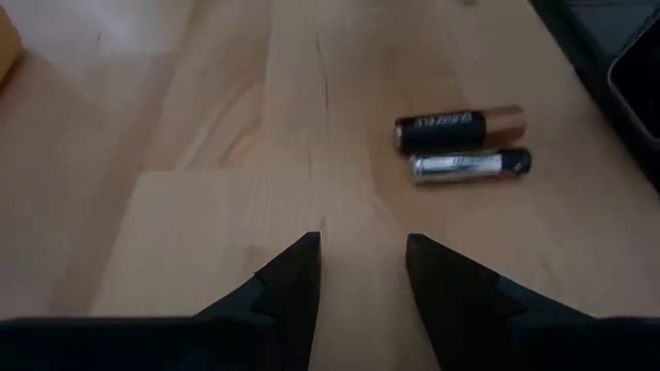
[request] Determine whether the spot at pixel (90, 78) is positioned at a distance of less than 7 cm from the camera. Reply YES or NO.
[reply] NO
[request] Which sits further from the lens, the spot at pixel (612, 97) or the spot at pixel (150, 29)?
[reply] the spot at pixel (150, 29)
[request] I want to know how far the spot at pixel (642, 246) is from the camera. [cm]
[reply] approx. 11.0 cm
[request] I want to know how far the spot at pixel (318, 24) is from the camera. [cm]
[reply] approx. 18.3 cm
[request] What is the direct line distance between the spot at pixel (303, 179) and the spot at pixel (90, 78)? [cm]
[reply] approx. 12.5 cm
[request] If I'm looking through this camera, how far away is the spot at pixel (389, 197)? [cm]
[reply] approx. 12.3 cm
